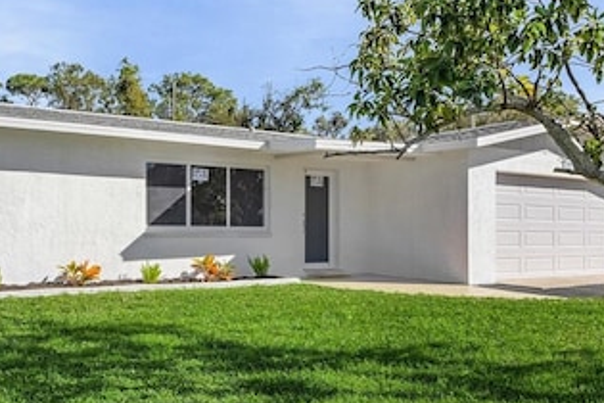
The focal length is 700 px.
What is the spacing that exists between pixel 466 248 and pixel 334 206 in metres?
3.28

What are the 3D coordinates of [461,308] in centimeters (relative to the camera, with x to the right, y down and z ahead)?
(221, 152, 1023)

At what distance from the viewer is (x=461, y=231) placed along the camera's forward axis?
15.1m

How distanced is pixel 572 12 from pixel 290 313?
5.22 meters

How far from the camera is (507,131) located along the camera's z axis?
50.6 ft

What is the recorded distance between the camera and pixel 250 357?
6615 millimetres

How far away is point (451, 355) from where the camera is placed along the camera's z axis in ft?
23.0

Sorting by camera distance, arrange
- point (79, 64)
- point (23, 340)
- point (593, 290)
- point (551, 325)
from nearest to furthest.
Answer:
point (23, 340) → point (551, 325) → point (593, 290) → point (79, 64)

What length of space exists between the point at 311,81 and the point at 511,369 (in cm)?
3046

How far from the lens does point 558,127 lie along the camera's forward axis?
6.17 metres

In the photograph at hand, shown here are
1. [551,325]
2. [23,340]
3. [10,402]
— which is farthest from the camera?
[551,325]

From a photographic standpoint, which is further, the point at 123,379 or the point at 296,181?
the point at 296,181

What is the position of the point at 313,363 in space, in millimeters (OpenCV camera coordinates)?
(94, 1494, 6466)

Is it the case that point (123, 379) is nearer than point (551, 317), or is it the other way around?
point (123, 379)

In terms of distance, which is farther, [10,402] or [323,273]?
[323,273]

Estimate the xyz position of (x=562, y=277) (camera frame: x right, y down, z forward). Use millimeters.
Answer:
(5896, 1768, 16957)

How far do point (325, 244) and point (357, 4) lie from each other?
10.2 m

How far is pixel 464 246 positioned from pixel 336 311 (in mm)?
6197

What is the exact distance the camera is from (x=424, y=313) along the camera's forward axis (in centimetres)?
955

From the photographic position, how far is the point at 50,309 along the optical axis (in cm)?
890

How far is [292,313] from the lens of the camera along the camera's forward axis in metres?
9.29

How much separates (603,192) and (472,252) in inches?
213

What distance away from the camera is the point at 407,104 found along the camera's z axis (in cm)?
613
